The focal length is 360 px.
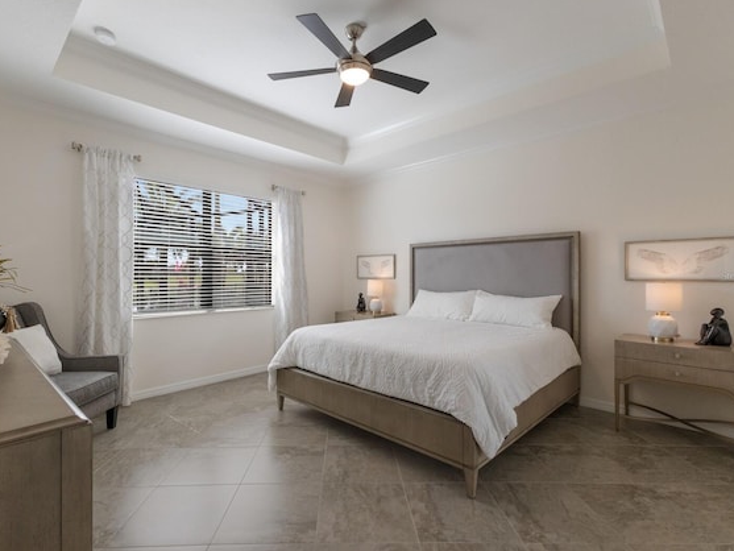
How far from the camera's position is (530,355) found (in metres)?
2.64

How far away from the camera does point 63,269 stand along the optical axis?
3.01m

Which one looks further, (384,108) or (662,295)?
(384,108)

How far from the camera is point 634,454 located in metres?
2.58

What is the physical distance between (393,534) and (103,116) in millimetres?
3977

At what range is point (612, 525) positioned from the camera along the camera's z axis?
1857 millimetres

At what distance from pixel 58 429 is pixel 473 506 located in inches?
78.3

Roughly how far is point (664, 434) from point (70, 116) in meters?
5.62

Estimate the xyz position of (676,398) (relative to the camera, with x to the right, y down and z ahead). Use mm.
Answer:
(2513, 1005, 3037)

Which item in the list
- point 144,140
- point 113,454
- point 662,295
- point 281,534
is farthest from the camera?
point 144,140

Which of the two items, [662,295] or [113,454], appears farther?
[662,295]

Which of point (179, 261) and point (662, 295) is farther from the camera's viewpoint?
point (179, 261)

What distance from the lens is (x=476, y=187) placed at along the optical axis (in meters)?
4.20

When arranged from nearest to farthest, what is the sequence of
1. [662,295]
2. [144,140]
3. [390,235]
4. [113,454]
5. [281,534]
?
1. [281,534]
2. [113,454]
3. [662,295]
4. [144,140]
5. [390,235]

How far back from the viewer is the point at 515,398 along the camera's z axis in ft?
7.55

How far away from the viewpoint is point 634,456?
100 inches

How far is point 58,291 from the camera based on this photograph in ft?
9.79

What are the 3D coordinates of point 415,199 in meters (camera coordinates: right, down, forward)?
(0.63, -1.00, 4.75)

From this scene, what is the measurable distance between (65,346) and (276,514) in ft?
8.40

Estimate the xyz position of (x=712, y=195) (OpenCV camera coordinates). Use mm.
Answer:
(2703, -627, 2944)

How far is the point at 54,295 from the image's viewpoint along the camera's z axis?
2962mm

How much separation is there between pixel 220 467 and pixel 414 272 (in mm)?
3173

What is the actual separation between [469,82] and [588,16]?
966mm
